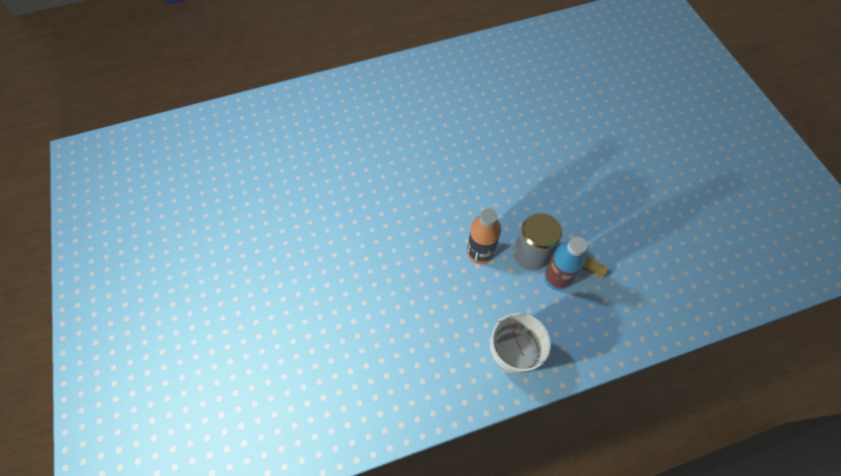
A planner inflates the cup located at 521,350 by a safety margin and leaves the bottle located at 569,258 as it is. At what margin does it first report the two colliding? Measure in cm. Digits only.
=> 10.2
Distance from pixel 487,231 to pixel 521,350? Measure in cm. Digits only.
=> 22.9
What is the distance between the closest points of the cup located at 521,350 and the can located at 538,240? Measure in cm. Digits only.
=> 12.0
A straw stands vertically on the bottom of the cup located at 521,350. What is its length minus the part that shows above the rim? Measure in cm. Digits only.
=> 7.6
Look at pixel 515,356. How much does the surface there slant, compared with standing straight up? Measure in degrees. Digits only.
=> 90
